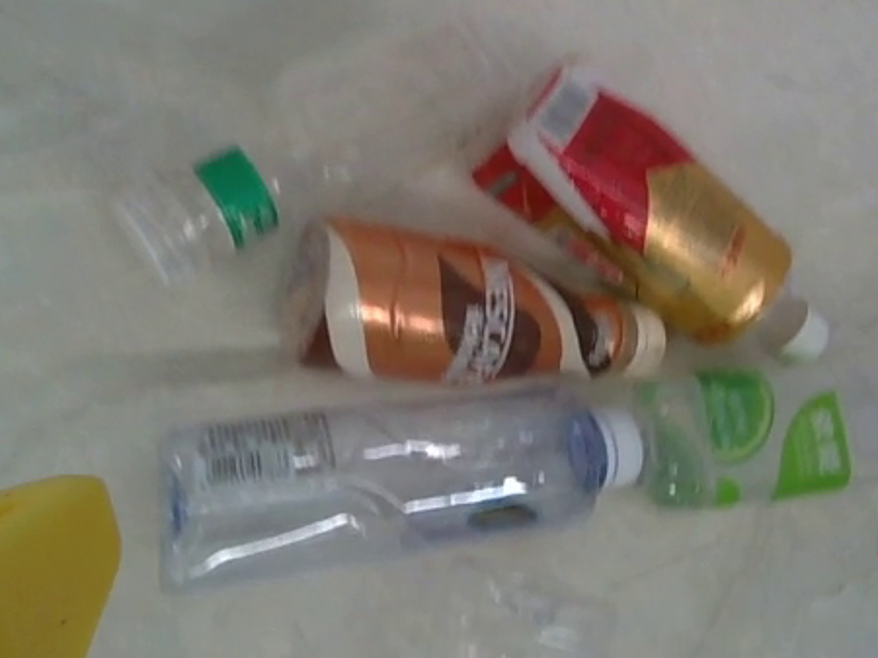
If the image were rotated a full 360 degrees, which side would the red bottle at column 650, row 213 be on, left or right?

right

Going to the red bottle at column 650, row 213 and then back again, does the gripper move leftward first, in the camera's view?

no

Would pushing the green-cap bottle at column 209, row 202 toward the brown bottle at column 467, row 315 send it rightward in this image?

yes

If this photo were turned upside down, which would then appear higher in it: the red bottle at column 650, row 213 or the brown bottle at column 467, row 315?

the brown bottle

To have a horizontal scan of the image reach the green-cap bottle at column 209, row 202 only after the brown bottle at column 467, row 315, should it begin at the left or right edge?

right

